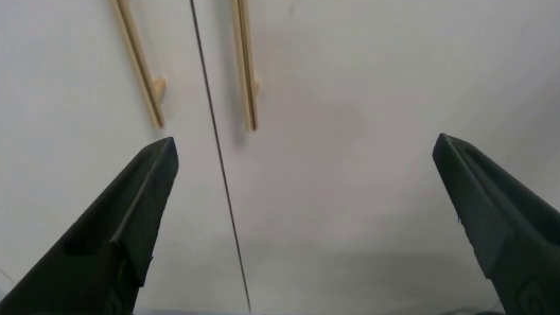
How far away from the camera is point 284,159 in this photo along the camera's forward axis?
0.33 metres

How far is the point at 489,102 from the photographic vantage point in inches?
10.87

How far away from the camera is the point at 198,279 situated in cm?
53.4

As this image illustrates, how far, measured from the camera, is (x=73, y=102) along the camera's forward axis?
0.969 ft

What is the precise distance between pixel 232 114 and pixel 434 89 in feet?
0.54

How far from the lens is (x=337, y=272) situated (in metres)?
0.50

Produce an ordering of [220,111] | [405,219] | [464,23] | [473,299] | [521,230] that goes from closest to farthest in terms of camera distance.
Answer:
[521,230]
[464,23]
[220,111]
[405,219]
[473,299]

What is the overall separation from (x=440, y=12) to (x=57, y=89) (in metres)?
0.30

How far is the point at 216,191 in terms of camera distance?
0.37 m

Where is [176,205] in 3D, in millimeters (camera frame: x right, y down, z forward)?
(-119, 54, 396)

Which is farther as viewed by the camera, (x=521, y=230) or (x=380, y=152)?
(x=380, y=152)

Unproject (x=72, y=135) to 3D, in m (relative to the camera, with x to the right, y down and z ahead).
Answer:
(-0.195, -0.021, 0.324)

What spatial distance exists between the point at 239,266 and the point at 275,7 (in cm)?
37.7

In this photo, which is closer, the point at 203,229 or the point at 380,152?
the point at 380,152

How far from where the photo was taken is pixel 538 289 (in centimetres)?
8.1

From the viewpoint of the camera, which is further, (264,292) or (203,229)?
(264,292)

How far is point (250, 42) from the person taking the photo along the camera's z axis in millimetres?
247

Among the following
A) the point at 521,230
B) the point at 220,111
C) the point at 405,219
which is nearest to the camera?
the point at 521,230

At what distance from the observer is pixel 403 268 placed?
19.06 inches

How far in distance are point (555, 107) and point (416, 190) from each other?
5.41 inches

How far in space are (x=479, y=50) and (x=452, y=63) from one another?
1.9 cm

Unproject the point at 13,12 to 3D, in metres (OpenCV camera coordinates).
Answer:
(-0.186, -0.101, 0.240)

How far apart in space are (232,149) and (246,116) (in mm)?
55
